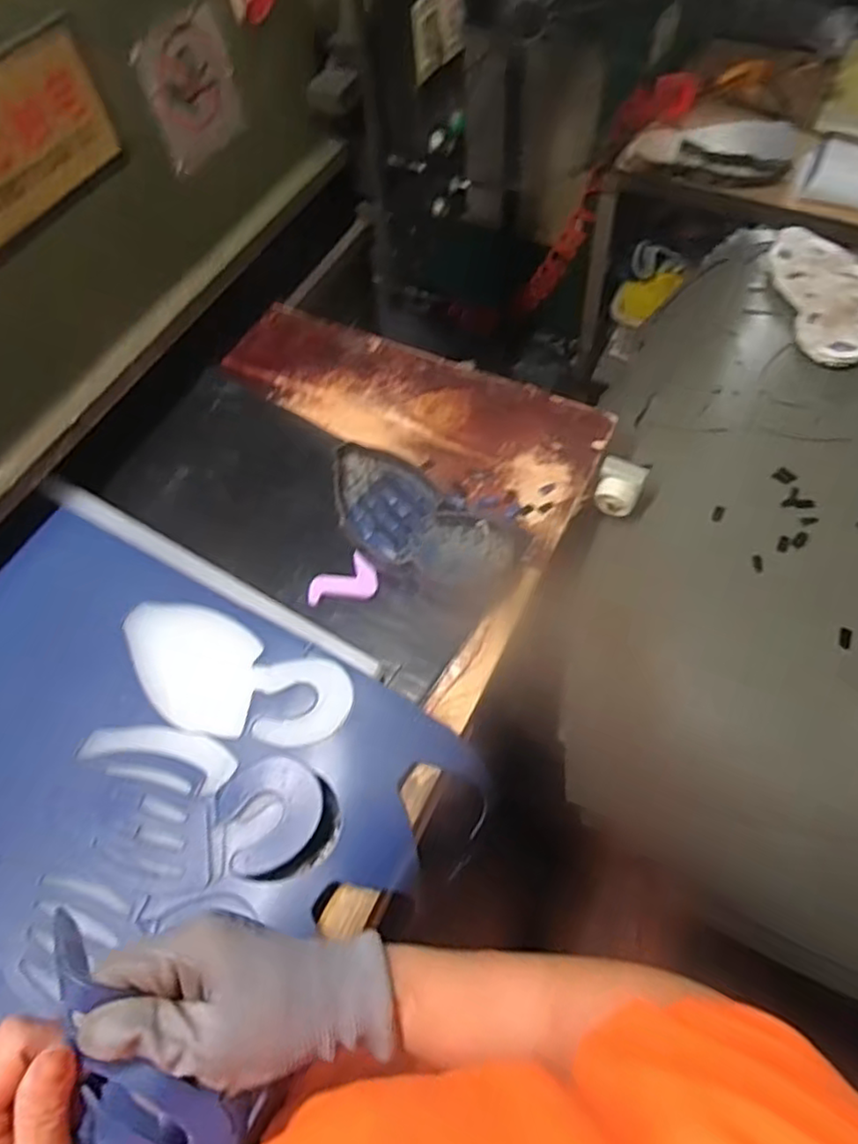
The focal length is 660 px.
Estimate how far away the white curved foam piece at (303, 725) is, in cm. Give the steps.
Endpoints: (256, 689), (353, 689)
Real size: about 8.3 cm
Size in pixels = 353 - 256 = 97 px
Distance from the camera = focal length * real size / size in pixels = 660 * 8.3 / 97 = 56.5 cm
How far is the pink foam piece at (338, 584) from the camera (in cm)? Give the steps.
Endpoints: (310, 606), (374, 565)
Real size: about 7.4 cm
Size in pixels = sqrt((374 - 310)^2 + (606 - 565)^2) = 76 px
Distance from the camera = focal length * real size / size in pixels = 660 * 7.4 / 76 = 64.3 cm
